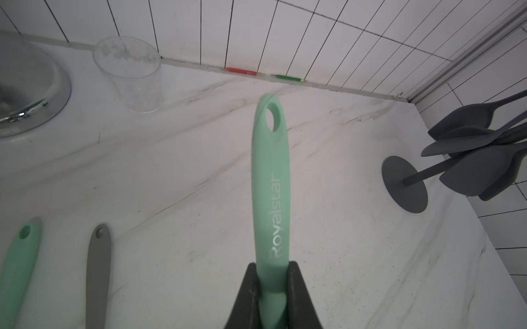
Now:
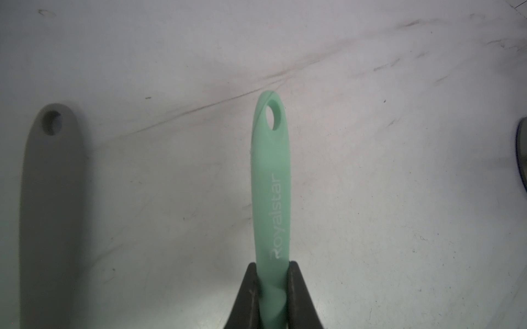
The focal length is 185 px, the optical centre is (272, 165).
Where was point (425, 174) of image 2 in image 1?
[308, 213]
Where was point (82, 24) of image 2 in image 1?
[111, 188]
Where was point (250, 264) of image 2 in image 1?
on the gripper
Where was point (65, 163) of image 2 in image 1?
[103, 249]
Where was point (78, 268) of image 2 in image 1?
[107, 297]
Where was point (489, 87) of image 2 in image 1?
[353, 147]
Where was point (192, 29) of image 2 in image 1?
[159, 175]
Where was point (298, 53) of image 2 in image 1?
[214, 169]
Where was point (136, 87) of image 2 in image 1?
[133, 208]
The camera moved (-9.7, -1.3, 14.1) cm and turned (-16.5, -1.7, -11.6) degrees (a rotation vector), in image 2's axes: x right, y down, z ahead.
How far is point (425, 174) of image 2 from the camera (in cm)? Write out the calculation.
In image 1: (308, 213)
Lens distortion: small
Without the rotation = (308, 213) rotated by (16.5, 1.7, 11.6) degrees = (308, 166)
Disparity in x = 308 − 425 = -117 px
Pixels from centre = 308 − 272 = 36 px
Depth = (focal length × move right − pixels from centre × move ahead) ÷ disparity = (185 × (-9.7) − 36 × 14.1) ÷ (-117) = (-1794.5 − 507.6) ÷ (-117) = -2302.1 ÷ (-117) = 19.7 cm
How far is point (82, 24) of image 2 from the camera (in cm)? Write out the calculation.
In image 1: (111, 188)
Lens distortion: small, but non-square pixels can throw off triangulation
Depth by eye ≈ 9.8 cm
